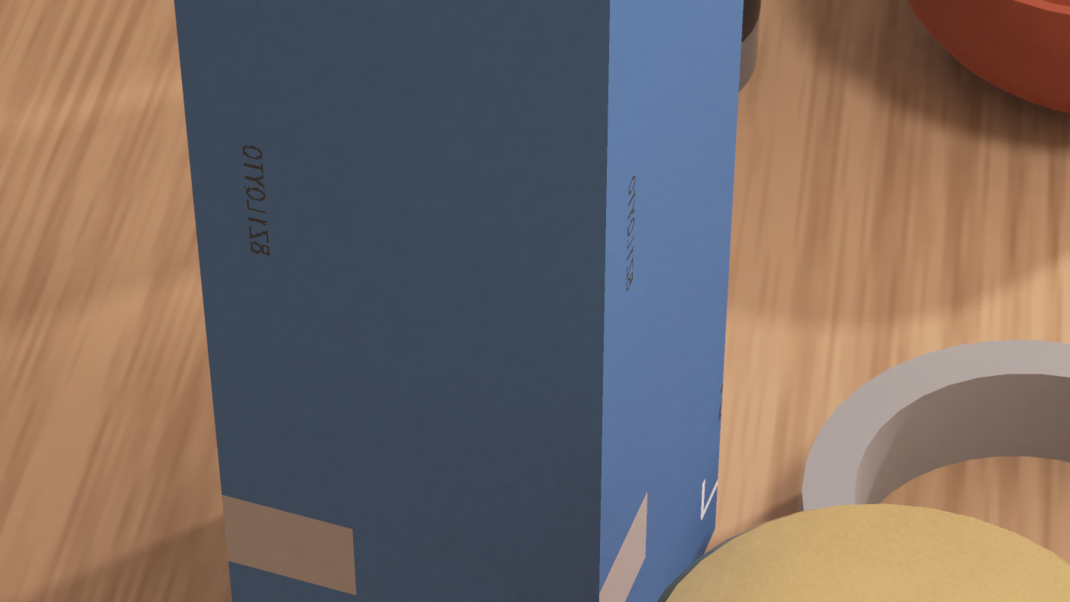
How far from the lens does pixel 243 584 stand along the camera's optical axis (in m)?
0.587

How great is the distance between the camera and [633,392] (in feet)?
1.782

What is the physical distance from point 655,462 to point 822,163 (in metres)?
0.179

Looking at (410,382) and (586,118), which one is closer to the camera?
(586,118)

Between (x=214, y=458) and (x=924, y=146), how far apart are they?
0.192 m

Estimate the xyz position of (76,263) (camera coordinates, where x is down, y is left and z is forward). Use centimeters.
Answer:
(-0.8, 10.4, 70.9)

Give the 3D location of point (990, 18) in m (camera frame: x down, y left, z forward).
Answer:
(-0.064, -0.103, 0.706)

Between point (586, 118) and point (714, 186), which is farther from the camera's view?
point (714, 186)

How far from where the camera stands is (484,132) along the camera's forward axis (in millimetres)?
493

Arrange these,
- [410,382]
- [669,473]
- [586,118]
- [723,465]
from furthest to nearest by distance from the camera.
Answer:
[723,465] > [669,473] > [410,382] > [586,118]

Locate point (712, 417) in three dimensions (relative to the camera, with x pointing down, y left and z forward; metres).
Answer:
(0.023, -0.035, 0.615)

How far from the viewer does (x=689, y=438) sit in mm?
598

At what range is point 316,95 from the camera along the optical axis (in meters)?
0.500

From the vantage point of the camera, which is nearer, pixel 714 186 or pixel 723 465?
pixel 714 186

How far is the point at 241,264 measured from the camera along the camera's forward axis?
53.1cm

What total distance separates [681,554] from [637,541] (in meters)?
0.044

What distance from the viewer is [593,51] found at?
47.4 centimetres

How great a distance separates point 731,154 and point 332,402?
9.0 cm

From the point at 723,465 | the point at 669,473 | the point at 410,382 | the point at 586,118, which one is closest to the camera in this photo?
the point at 586,118

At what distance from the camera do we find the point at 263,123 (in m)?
0.508

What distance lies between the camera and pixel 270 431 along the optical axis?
0.556 meters

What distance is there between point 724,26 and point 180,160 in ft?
0.736

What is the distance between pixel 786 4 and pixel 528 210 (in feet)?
0.969
